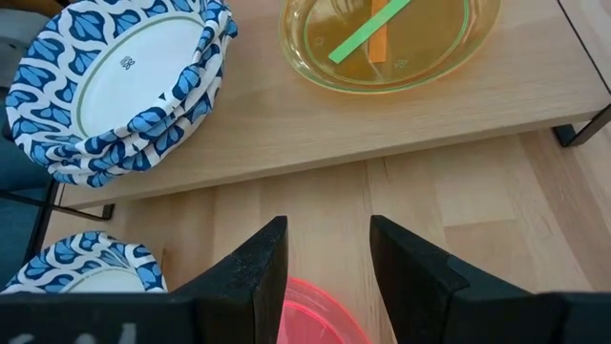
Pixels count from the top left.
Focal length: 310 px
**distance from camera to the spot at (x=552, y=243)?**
20 cm

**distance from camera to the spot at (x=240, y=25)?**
29 cm

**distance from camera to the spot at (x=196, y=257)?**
26 cm

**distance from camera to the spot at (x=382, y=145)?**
20 cm

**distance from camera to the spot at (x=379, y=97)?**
22 cm

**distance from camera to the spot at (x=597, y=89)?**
18 cm

